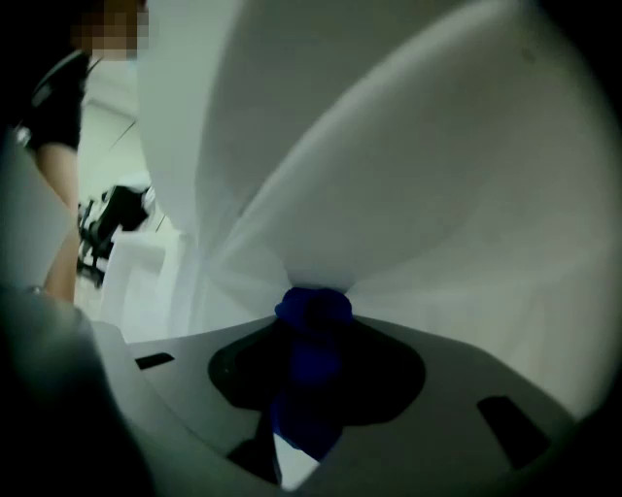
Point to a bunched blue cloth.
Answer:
[309,374]

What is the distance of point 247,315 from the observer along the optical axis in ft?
0.351

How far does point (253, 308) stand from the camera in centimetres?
11.0
